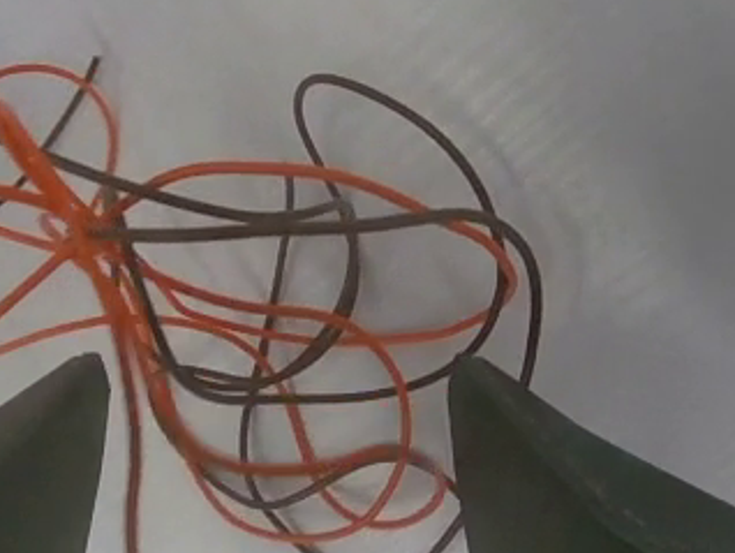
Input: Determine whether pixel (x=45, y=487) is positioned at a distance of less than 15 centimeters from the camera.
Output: yes
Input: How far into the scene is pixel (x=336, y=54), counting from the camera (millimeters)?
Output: 202 millimeters
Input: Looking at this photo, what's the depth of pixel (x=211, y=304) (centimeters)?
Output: 21.2 centimeters
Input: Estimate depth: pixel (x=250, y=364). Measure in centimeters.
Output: 20.8 centimeters
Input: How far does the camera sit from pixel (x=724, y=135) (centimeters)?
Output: 17.8 centimeters
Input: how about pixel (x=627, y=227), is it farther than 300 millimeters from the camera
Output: no
